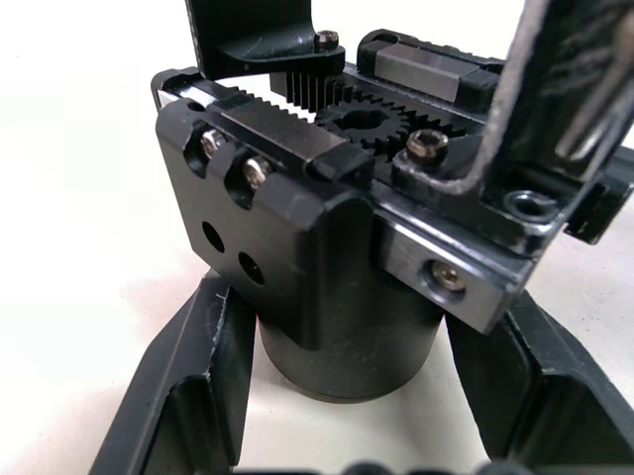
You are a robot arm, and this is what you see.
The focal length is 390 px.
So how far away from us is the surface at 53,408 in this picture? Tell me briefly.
Roughly 8.7 cm.
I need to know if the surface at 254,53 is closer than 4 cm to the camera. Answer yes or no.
No.
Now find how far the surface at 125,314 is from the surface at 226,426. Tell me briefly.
They're about 5.5 cm apart.
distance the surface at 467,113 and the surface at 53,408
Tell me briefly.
10.7 cm or so.
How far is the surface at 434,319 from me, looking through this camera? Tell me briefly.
About 7.8 cm from the camera.
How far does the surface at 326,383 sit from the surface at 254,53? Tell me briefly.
Roughly 6.8 cm in a straight line.
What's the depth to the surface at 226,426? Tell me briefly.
6.3 cm.
